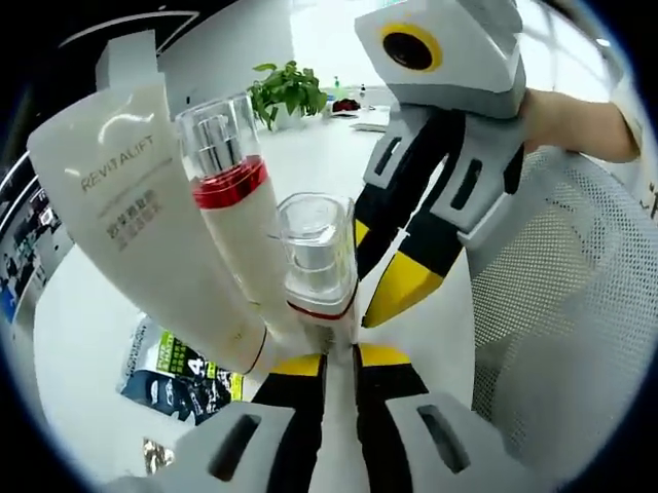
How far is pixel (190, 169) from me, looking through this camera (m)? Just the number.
0.076

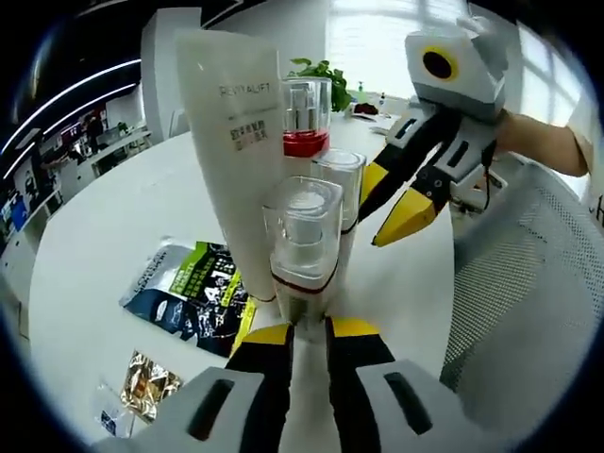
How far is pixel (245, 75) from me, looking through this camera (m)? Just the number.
0.061

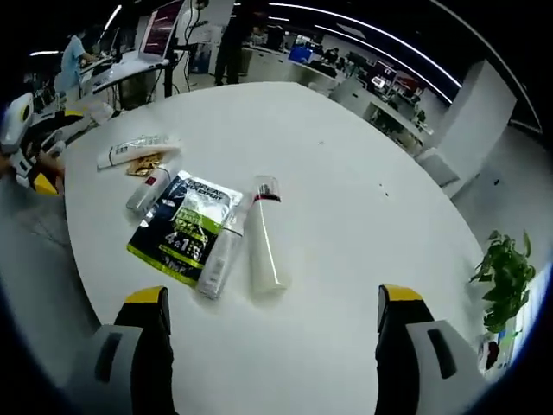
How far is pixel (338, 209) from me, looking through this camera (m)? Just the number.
0.330

